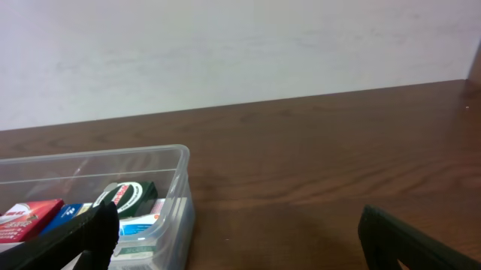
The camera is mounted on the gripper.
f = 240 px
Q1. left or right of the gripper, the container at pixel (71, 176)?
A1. Left.

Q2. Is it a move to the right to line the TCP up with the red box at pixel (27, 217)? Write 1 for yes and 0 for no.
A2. 0

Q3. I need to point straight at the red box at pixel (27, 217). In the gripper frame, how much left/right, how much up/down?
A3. 26 cm left; 14 cm down.

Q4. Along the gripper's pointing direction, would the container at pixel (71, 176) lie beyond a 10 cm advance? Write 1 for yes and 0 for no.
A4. 1

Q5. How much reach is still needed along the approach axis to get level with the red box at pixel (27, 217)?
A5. 15 cm.

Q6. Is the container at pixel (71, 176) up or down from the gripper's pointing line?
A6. Down.

